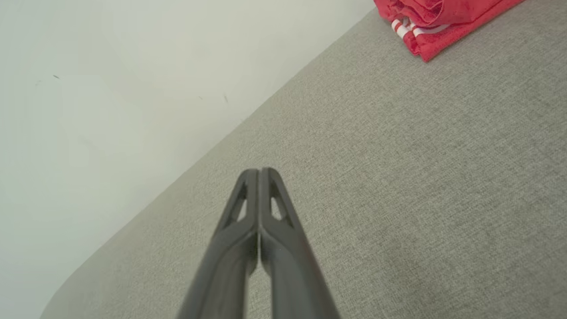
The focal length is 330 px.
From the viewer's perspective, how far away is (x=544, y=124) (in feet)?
0.606

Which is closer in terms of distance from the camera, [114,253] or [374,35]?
[374,35]

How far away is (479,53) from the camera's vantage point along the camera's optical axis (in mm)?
248

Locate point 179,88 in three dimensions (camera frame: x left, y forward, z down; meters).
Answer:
(0.195, 0.609, -0.133)

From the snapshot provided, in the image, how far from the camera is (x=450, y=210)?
18.8 centimetres

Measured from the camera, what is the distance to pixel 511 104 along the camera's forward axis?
20.6 cm

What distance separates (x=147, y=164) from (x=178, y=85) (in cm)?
18.7

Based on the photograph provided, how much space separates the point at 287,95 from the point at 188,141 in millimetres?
294

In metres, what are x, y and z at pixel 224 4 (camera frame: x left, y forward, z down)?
(0.099, 0.548, -0.258)

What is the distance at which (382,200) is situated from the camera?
22.2cm

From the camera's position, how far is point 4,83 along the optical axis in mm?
569

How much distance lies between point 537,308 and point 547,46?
0.550ft

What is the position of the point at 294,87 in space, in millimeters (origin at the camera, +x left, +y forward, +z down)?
(-14, 450, -97)

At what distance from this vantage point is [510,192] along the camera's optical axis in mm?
174

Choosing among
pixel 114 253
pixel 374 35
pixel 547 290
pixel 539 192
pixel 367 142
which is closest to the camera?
pixel 547 290

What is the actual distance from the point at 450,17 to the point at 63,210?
80.3 cm

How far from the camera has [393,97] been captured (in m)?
0.281

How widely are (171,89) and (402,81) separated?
45.0cm

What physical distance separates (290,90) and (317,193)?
22.5 cm

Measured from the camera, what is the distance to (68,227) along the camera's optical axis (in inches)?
28.97

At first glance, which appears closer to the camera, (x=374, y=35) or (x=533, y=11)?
(x=533, y=11)

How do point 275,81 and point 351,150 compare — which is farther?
point 275,81

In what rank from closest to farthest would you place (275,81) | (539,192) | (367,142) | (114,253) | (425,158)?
(539,192)
(425,158)
(367,142)
(114,253)
(275,81)
